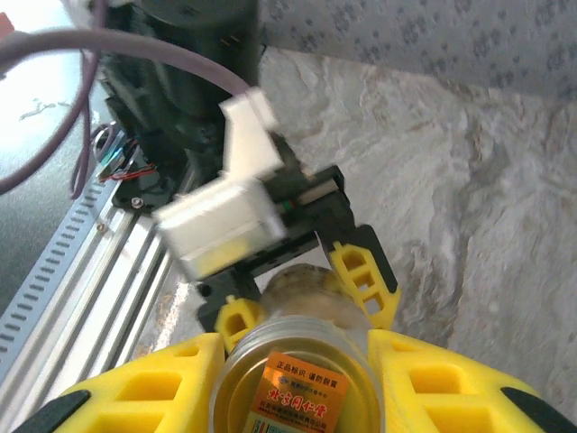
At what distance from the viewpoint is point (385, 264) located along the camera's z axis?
0.593 feet

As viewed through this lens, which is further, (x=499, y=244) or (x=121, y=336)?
(x=499, y=244)

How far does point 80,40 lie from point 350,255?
0.470ft

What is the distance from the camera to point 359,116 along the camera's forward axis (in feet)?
1.699

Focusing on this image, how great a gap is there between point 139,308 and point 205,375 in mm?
352

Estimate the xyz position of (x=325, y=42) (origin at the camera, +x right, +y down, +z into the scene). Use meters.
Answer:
(0.063, -0.312, 0.628)

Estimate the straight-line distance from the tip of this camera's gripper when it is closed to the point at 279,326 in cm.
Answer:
1.2

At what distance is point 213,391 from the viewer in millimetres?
72

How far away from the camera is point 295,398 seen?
0.256 feet

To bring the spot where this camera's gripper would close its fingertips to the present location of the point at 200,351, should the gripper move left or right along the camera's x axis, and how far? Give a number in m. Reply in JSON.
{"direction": "left", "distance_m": 0.021}

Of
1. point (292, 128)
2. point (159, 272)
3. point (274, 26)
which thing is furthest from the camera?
point (274, 26)

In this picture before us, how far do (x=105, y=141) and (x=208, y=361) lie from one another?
492 millimetres

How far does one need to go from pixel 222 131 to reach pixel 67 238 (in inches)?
12.50

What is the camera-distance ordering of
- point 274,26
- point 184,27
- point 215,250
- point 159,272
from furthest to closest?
point 274,26 > point 159,272 > point 184,27 > point 215,250

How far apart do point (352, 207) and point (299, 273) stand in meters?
0.274

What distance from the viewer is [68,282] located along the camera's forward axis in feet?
1.289

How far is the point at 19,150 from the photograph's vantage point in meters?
0.476

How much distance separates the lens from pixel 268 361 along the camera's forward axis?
0.079 metres

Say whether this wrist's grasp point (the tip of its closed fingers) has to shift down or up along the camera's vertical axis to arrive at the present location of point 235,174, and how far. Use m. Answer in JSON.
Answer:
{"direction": "up", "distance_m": 0.051}

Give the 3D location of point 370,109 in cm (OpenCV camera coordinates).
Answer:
(12.1, -16.0, 52.5)

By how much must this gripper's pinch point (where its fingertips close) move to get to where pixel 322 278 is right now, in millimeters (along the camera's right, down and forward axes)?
(16, -4, 88)

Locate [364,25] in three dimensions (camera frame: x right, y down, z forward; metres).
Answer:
(0.125, -0.319, 0.583)

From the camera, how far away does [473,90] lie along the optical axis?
549 mm

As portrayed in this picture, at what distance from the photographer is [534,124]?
517 mm

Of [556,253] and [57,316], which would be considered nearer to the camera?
[57,316]

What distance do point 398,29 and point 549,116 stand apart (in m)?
0.269

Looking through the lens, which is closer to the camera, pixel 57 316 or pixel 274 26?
pixel 57 316
